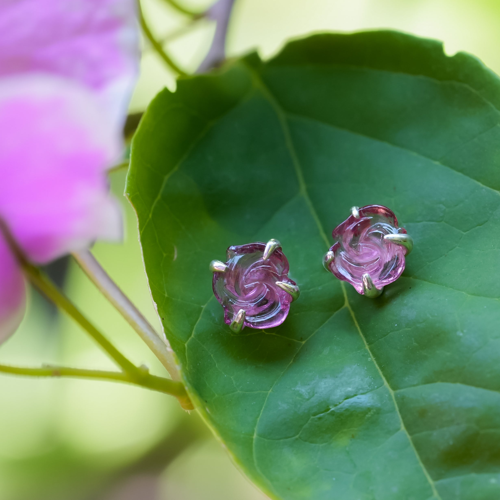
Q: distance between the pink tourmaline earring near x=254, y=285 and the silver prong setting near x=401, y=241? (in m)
0.016 m
